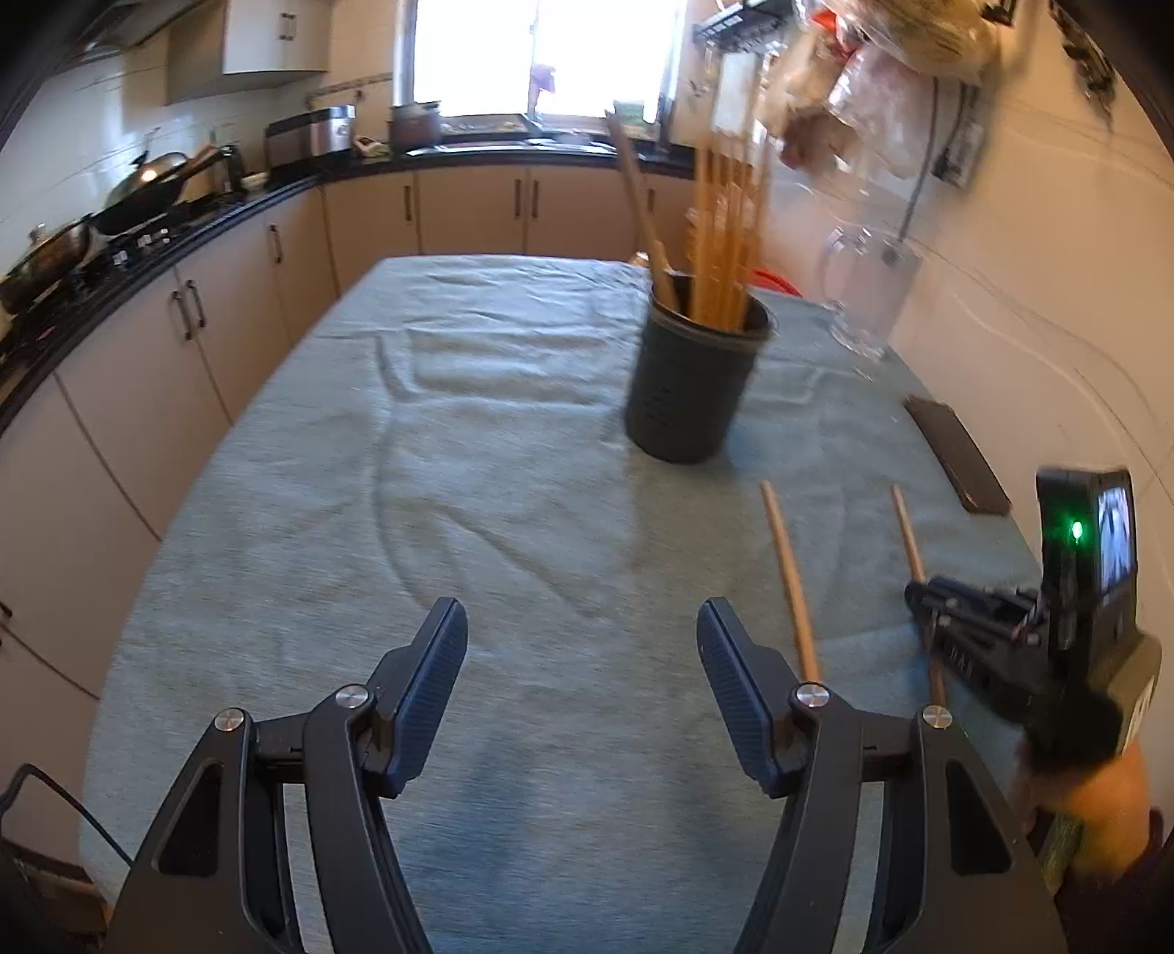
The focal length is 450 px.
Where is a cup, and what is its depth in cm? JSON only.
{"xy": [882, 266], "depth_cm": 39.5}
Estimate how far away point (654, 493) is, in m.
0.27
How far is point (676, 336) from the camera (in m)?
0.23
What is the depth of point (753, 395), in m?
0.36
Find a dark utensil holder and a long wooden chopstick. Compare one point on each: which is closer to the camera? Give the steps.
Dark utensil holder: at (690, 376), depth ≈ 24.4 cm
Long wooden chopstick: at (805, 641), depth ≈ 20.7 cm
Comparison: 20.7 < 24.4
Answer: long wooden chopstick
